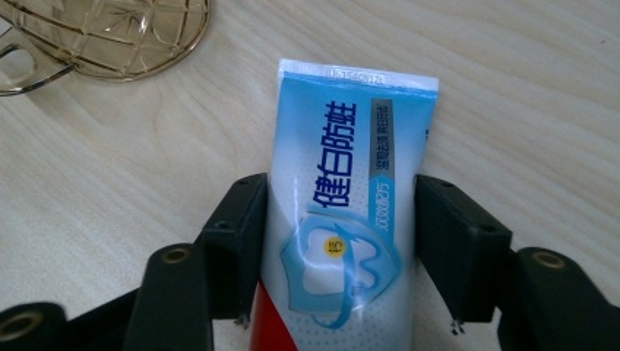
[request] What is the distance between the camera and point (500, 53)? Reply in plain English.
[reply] About 133mm.
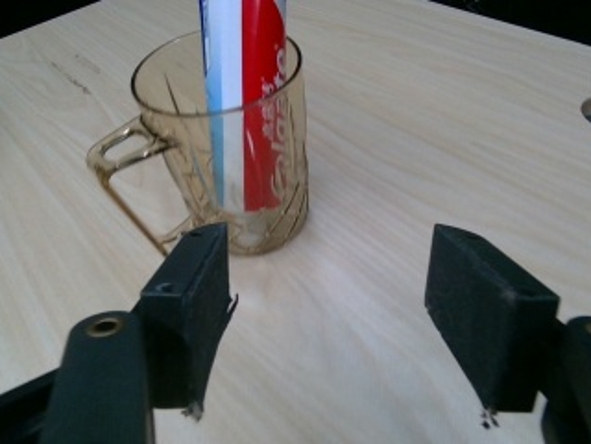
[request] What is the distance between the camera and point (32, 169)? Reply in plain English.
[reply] About 302mm.
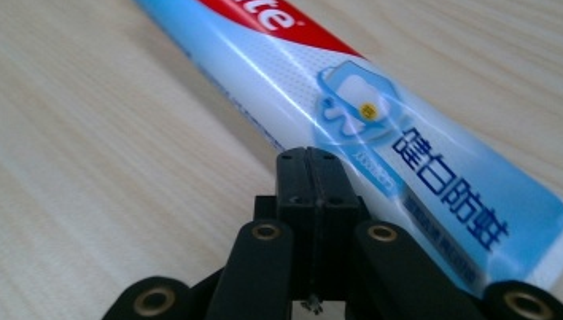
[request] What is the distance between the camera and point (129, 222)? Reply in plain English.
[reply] About 122mm.
